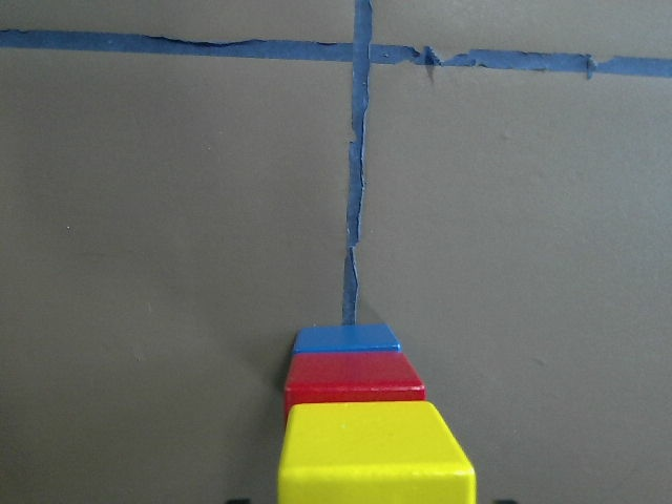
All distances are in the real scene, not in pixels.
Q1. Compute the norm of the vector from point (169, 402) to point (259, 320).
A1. Point (169, 402) and point (259, 320) are 68 millimetres apart.

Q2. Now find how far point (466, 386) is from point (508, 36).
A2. A straight line from point (508, 36) to point (466, 386) would be 195 millimetres long.

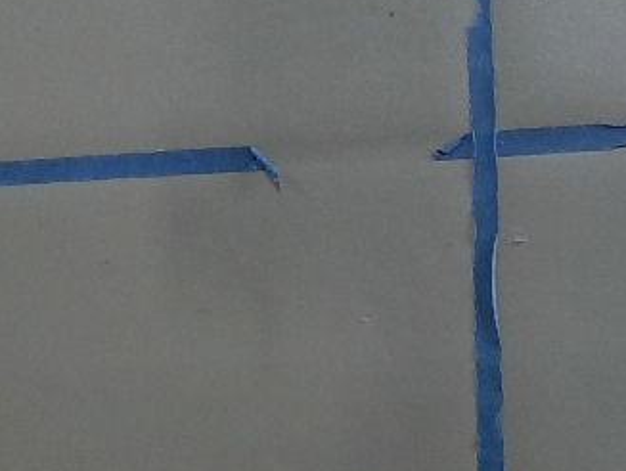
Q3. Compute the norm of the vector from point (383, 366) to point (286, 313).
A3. Point (383, 366) and point (286, 313) are 43 millimetres apart.

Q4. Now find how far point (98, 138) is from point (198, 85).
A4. A straight line from point (198, 85) to point (98, 138) would be 46 millimetres long.

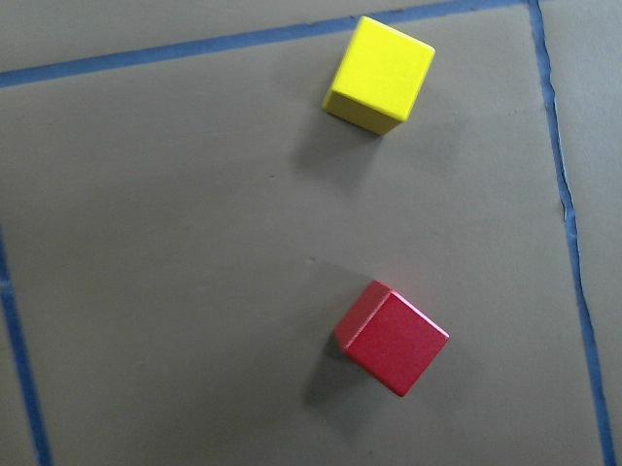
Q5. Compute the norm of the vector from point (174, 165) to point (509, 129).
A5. Point (174, 165) and point (509, 129) are 241 millimetres apart.

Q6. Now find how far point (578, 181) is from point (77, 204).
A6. A straight line from point (77, 204) to point (578, 181) would be 358 millimetres long.

